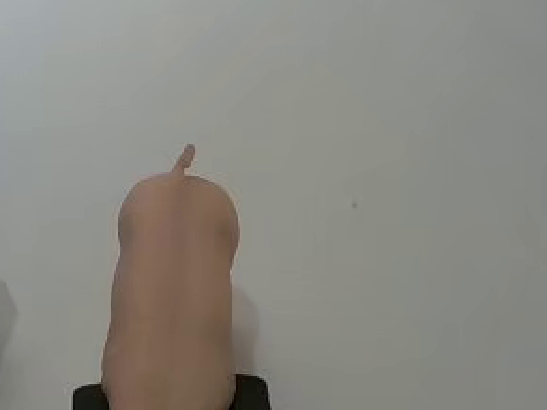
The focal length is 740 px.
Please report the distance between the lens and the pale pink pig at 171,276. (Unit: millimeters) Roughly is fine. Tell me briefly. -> Approximately 165 millimetres.
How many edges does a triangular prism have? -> Nine edges
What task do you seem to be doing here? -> Picking up or placing a toy
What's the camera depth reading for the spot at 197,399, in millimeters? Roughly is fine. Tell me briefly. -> Roughly 156 millimetres from the viewpoint.
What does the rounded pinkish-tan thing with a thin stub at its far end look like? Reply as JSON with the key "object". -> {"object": "toy pig"}
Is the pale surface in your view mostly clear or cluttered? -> The pale surface is mostly clear.
